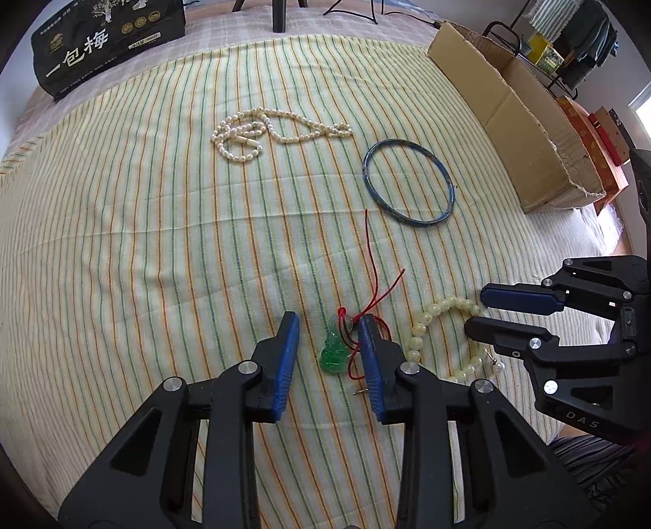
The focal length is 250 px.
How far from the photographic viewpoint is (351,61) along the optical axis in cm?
19.4

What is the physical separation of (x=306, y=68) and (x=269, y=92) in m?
0.05

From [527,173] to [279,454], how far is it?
27.8 cm

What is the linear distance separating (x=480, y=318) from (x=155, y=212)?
201 millimetres

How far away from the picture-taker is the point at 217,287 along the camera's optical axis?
4.65 inches

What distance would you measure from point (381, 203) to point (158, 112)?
18.6 centimetres

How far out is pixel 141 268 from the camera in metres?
0.11

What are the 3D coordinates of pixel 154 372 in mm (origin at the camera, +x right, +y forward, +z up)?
(-91, 99, -61)

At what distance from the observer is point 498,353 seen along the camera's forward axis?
107mm

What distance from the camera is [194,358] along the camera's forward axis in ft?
0.35

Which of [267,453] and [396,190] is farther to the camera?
[396,190]

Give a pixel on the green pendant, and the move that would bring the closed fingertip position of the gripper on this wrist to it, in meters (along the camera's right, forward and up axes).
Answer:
(336, 354), offset (0.005, -0.012, -0.013)

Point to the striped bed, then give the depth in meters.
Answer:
[142, 245], 0.115 meters

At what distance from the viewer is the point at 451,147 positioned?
17.6 cm

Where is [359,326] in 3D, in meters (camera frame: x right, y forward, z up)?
(0.015, 0.113, -0.032)

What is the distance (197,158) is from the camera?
136 millimetres

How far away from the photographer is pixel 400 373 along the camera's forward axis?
7.5cm

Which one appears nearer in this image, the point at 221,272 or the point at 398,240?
the point at 221,272

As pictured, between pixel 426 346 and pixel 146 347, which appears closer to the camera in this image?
pixel 146 347
